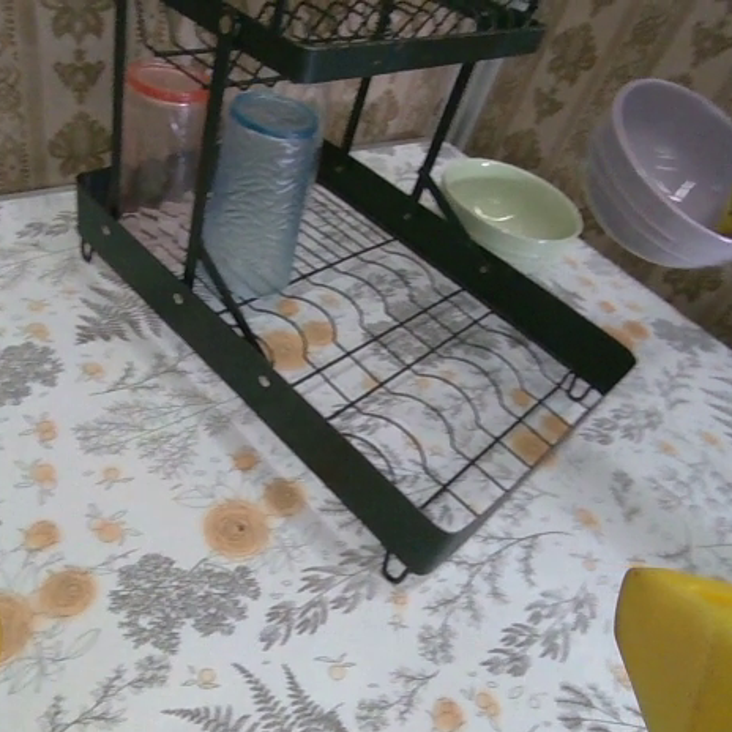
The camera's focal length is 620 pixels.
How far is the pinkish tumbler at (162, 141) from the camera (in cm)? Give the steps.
Real span: about 10.1 cm
Edges: (159, 204), (167, 64)
Span in pixels = sqrt((167 - 159)^2 + (204 - 64)^2) = 140 px
Distance from the camera = focal length * real span / span in pixels = 620 * 10.1 / 140 = 44.7 cm
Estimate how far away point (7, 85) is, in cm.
54.1
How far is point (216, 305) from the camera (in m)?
0.525
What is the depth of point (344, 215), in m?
0.676
